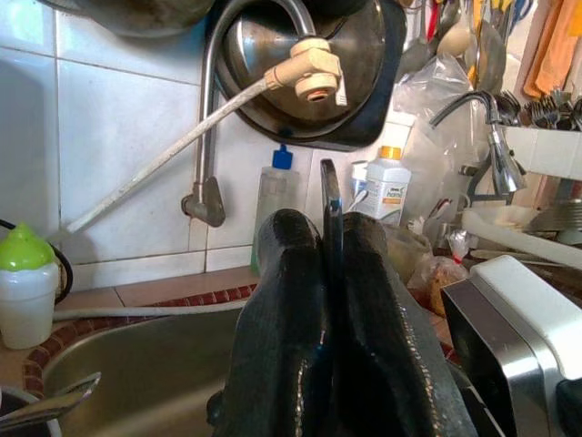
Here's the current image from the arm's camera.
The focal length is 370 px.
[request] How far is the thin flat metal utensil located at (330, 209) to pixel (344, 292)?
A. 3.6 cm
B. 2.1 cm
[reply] B.
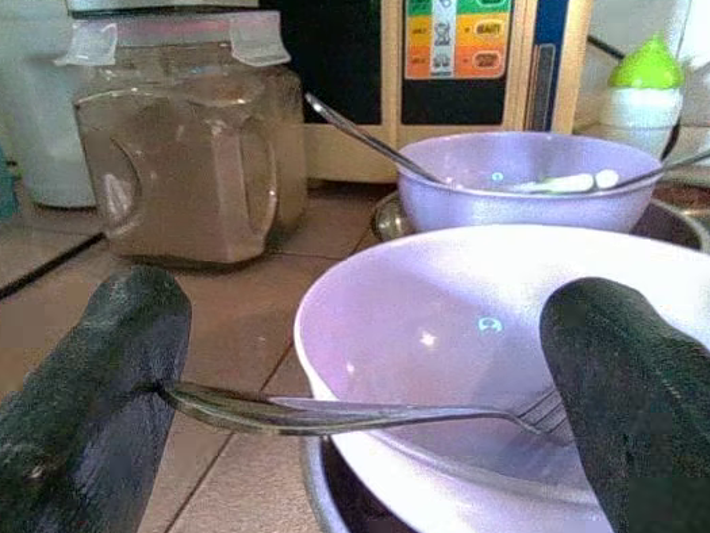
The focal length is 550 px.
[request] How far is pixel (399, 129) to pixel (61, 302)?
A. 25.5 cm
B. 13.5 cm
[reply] A.
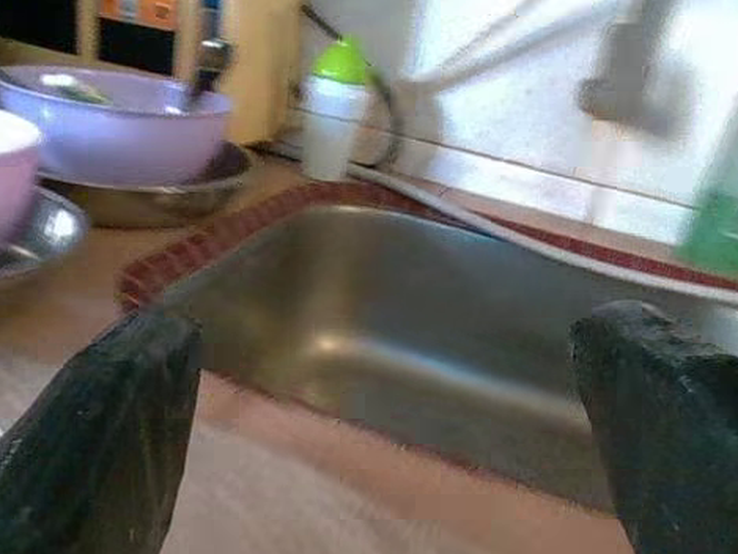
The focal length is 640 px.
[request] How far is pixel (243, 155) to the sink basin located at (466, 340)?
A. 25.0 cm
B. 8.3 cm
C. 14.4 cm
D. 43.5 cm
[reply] A.
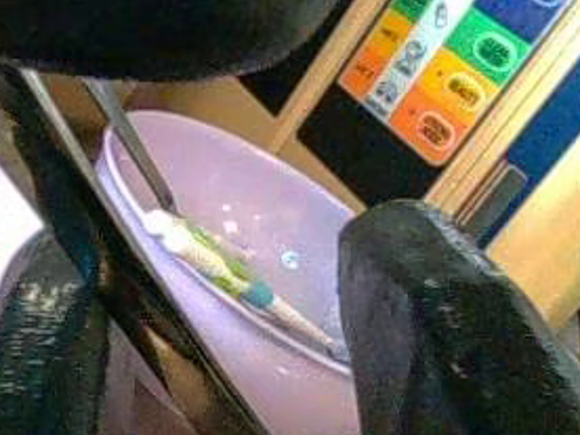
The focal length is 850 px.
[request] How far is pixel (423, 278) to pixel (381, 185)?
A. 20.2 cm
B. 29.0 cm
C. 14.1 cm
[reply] B.
